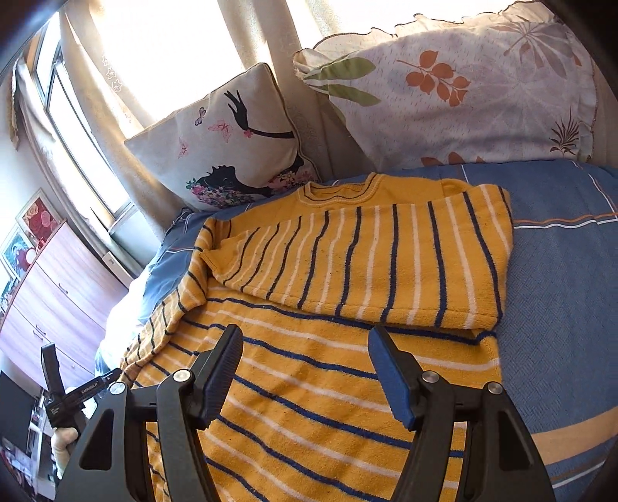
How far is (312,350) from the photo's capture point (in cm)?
19.5

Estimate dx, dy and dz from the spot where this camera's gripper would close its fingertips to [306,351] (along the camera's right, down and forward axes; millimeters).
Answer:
(0, 38, 67)

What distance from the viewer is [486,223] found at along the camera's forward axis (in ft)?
0.546

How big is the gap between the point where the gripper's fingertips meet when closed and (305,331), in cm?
8.7

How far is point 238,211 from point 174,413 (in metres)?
0.469

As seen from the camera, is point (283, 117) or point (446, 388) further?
point (283, 117)

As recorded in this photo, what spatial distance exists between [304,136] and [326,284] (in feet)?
1.021

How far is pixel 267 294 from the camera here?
0.847 feet

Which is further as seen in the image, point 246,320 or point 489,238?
point 246,320

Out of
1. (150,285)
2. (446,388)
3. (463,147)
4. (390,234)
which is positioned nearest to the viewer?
(446,388)

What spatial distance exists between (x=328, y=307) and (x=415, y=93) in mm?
291

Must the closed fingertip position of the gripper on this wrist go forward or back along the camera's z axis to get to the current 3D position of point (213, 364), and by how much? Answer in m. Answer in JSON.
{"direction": "back", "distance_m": 0.047}

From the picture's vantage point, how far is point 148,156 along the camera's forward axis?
1.279ft

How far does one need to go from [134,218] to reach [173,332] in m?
1.023

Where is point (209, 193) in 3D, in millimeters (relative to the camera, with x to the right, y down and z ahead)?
(-202, -152, 460)

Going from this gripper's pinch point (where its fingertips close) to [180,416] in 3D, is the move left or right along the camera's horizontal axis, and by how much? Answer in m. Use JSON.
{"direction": "left", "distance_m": 0.038}

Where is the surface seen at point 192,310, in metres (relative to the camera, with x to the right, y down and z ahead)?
(-0.165, 0.066, 0.318)

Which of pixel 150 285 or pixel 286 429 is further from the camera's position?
pixel 150 285

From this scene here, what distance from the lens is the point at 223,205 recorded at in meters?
0.508

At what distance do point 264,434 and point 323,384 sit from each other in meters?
0.064

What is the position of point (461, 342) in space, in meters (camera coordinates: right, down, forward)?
(0.115, 0.057, 0.140)

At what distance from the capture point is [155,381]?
0.795ft

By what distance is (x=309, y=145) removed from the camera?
0.414 m

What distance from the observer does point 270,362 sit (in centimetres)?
20.2

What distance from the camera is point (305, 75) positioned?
0.271 meters

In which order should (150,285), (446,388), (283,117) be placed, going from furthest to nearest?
(150,285)
(283,117)
(446,388)

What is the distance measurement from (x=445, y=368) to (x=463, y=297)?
52 mm
